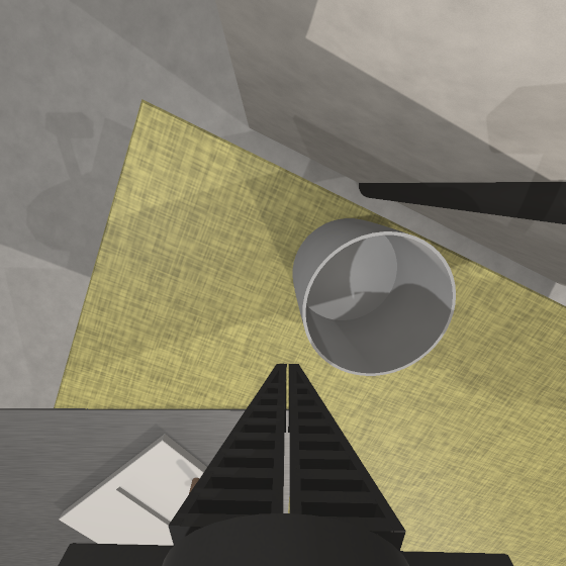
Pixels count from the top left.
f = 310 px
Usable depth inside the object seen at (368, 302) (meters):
0.08
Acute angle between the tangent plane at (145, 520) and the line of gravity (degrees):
90
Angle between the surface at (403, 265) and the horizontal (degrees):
88
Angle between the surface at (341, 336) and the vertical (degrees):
1
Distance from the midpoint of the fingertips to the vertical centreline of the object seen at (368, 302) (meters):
0.06
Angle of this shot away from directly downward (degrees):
18
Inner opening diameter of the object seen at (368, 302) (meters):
0.09
